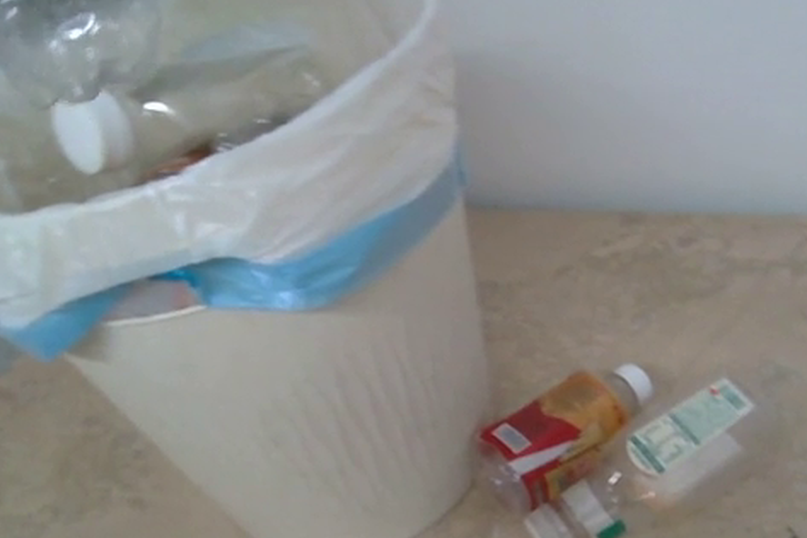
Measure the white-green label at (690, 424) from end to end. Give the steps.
Physical size ≈ 7.7 cm
Edges: (635, 462), (741, 391)
Apparent size = √((741 − 635)² + (462 − 391)²) = 128 px
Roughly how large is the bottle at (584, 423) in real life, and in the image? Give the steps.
Physical size ≈ 13.6 cm
Edges: (485, 484), (651, 383)
Apparent size = √((651 − 485)² + (484 − 383)²) = 194 px
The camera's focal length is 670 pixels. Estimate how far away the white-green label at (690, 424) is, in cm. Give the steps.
Depth = focal length × physical size / apparent size = 670 × 7.7 / 128 = 40.3 cm
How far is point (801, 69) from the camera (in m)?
0.529
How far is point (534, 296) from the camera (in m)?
0.606
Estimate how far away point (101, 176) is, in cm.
37.1
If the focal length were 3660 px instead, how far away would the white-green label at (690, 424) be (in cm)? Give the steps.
Depth = focal length × physical size / apparent size = 3660 × 7.7 / 128 = 220.2 cm
